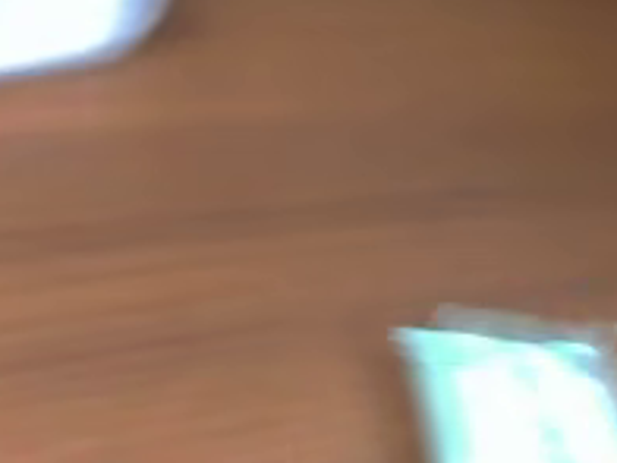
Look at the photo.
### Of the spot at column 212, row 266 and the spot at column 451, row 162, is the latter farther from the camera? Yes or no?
yes

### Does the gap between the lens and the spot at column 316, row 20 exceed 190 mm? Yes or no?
yes

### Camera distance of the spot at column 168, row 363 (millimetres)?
349 mm

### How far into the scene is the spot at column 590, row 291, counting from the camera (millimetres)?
435 mm

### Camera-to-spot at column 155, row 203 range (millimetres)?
384 mm

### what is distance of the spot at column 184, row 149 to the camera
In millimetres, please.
402 mm

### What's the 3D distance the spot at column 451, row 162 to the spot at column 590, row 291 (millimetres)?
81 mm

